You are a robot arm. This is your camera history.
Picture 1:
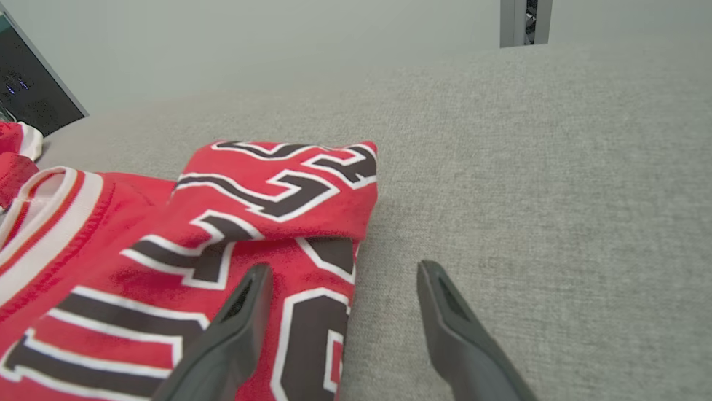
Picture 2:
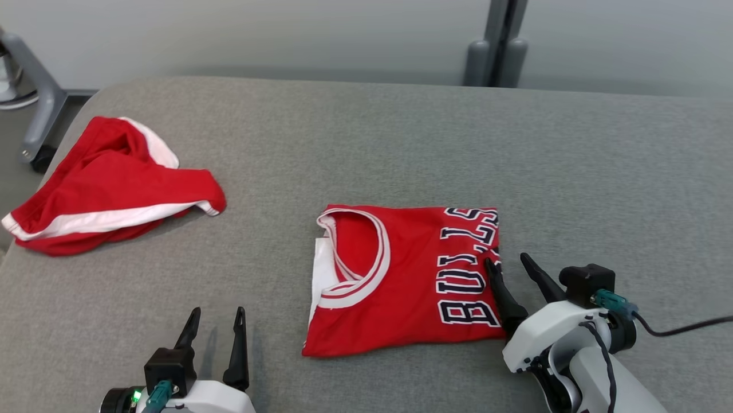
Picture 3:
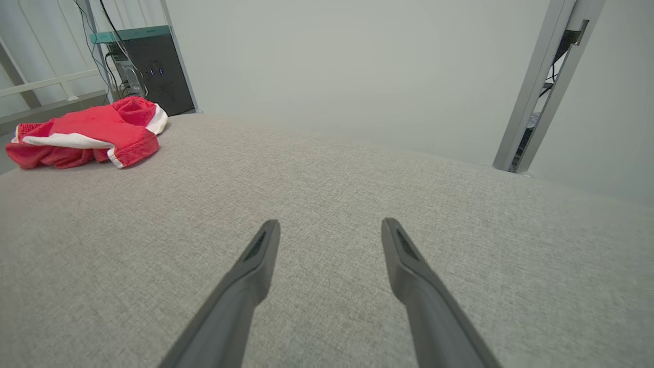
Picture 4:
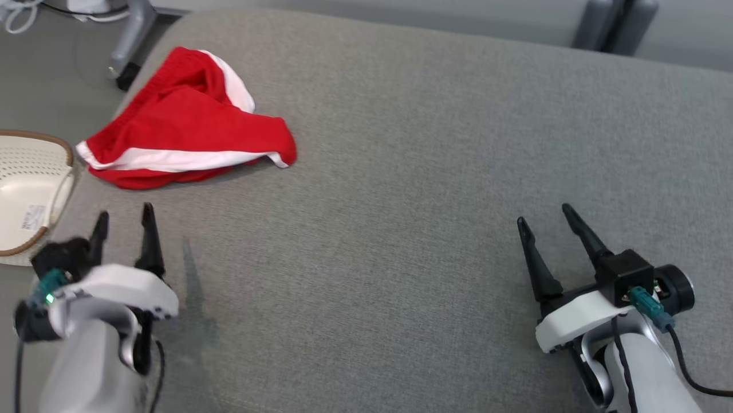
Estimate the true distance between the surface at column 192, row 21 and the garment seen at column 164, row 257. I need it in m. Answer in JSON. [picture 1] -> {"result_m": 0.701}
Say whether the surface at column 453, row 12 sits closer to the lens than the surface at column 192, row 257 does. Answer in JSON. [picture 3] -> {"result": false}
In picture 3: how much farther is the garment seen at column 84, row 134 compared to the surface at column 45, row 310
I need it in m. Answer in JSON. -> {"result_m": 0.133}
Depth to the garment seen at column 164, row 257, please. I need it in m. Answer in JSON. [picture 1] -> {"result_m": 0.094}
